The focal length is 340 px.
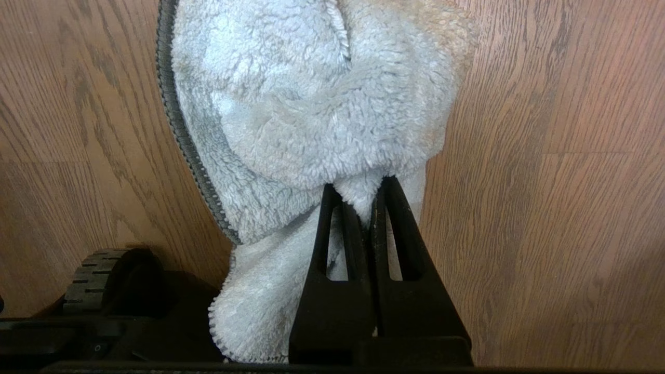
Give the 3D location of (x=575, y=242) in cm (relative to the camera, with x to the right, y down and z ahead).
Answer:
(36.8, 8.2, 50.2)

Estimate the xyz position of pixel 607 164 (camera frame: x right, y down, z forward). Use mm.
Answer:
(374, -34, 449)

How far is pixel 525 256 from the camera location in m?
0.507

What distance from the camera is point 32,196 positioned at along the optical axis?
487 mm

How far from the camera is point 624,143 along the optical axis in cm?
43.7

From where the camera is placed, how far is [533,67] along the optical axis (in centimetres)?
39.3

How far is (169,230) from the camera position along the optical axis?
510 millimetres

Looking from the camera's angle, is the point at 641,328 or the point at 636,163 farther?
the point at 641,328

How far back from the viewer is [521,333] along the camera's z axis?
57.7 centimetres

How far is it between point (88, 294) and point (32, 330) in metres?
0.070

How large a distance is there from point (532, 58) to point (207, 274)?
21.78 inches

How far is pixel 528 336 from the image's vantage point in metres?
0.581

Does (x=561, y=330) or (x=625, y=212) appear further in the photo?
(x=561, y=330)

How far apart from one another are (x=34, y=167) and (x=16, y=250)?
0.164 metres

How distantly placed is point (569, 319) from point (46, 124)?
2.836ft

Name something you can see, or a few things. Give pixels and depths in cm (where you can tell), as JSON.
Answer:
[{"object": "wooden planks", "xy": [545, 182], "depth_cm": 45.6}, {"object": "pale blue-white cloth", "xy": [321, 103]}]

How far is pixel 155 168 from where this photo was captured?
46.8cm
